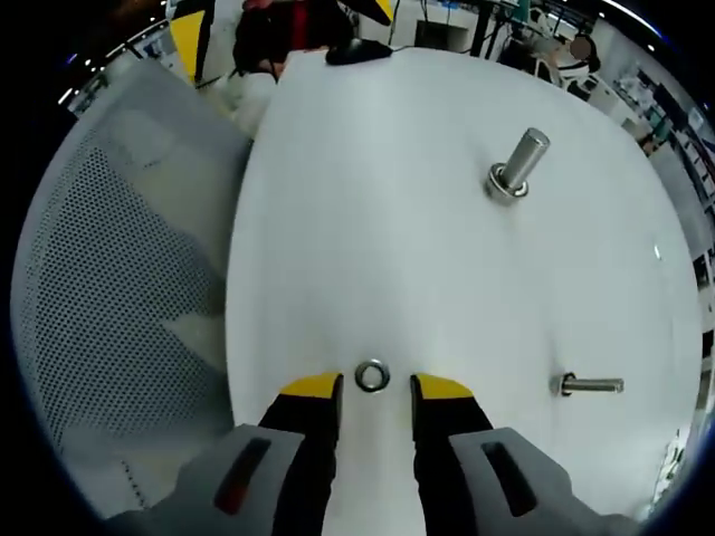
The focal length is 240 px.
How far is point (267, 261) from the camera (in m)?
0.146
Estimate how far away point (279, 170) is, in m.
0.173
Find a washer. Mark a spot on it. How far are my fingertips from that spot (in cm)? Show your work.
Where the fingertips would meet: at (373, 382), depth ≈ 12.5 cm
Washer: at (371, 376), depth ≈ 12.2 cm
Ahead = object depth - fingertip depth = 12.2 - 12.5 = -0.3 cm
Right of the fingertips ≈ -0.1 cm
Down from the fingertips ≈ -0.5 cm
Total distance = sqrt(ahead^2 + right^2 + down^2) = sqrt((-0.3)^2 + (-0.1)^2 + (-0.5)^2) = 0.6 cm
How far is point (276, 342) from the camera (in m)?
0.129
